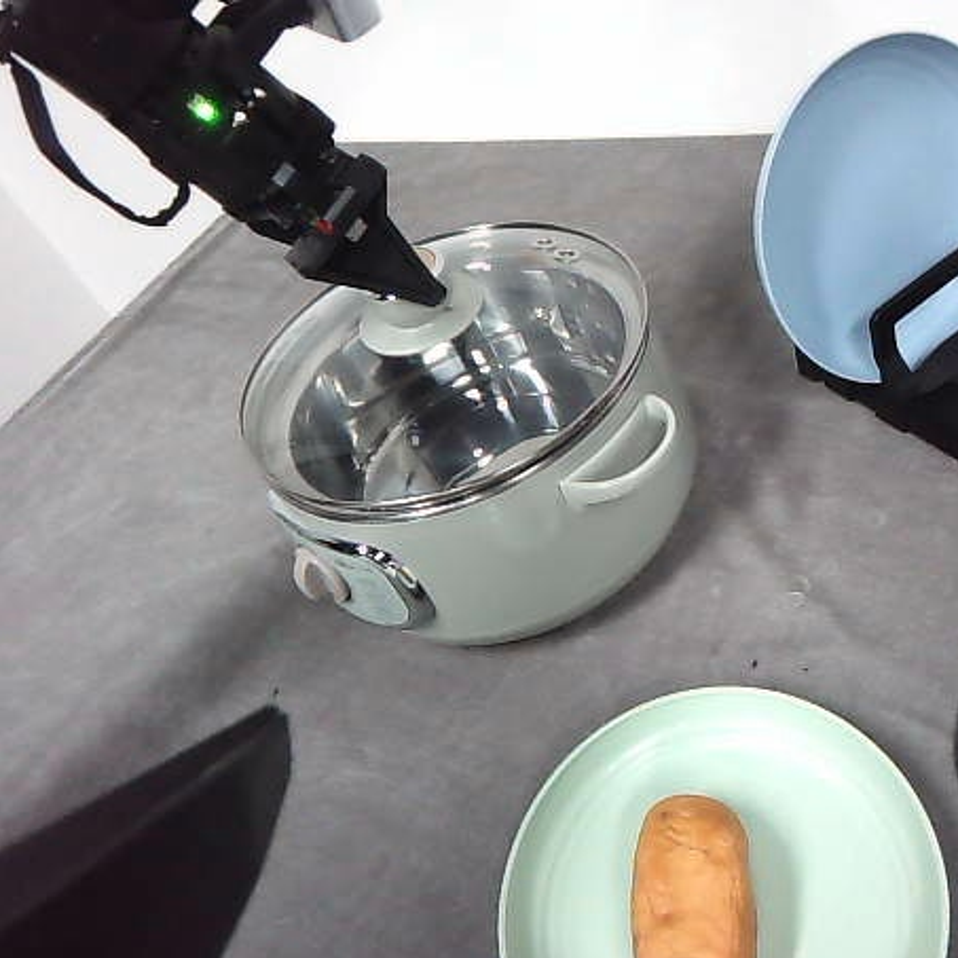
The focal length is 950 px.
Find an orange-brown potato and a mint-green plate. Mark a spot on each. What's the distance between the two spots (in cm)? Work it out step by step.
Orange-brown potato: pixel (694, 901), depth ≈ 39.5 cm
Mint-green plate: pixel (859, 802), depth ≈ 44.5 cm
Offset across the image ≈ 8.4 cm
Depth offset = 44.5 - 39.5 = 5.0 cm
Straight-line distance = √(offset across the image² + depth offset²) = √(8.4² + 5.0²) = 9.8 cm
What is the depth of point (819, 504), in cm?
58.1
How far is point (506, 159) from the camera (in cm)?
97.7
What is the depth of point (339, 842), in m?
0.52
